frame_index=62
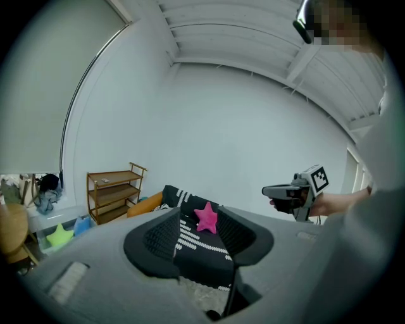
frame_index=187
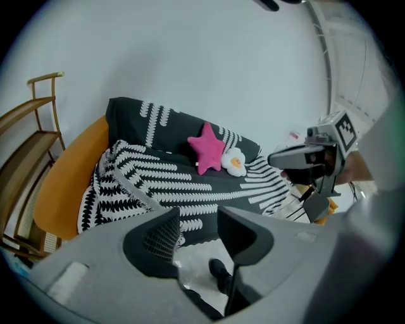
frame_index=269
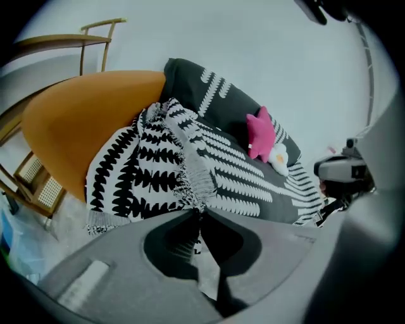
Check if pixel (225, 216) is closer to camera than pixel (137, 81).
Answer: yes
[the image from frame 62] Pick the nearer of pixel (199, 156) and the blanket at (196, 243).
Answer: the blanket at (196, 243)
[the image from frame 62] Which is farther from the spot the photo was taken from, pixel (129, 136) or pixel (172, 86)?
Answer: pixel (172, 86)
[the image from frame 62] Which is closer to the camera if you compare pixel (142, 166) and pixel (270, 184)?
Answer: pixel (270, 184)
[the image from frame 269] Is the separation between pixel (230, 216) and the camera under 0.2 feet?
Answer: no
